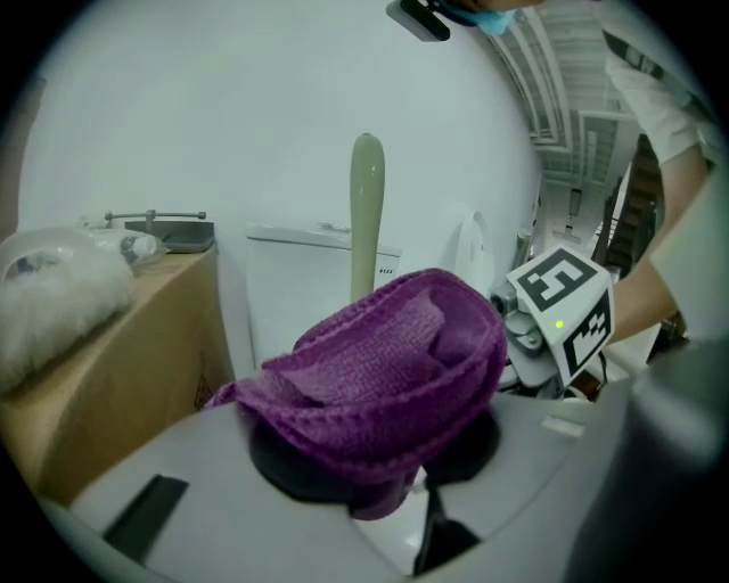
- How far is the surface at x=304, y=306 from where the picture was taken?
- Depth: 0.359 m.
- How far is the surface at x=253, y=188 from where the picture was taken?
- Depth: 0.374 m.
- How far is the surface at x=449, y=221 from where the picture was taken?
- Depth: 0.796 m.
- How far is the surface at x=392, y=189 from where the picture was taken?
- Depth: 0.585 m.
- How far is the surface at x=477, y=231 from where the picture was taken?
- Depth: 0.926 m.
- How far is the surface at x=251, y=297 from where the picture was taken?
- Depth: 0.298 m.
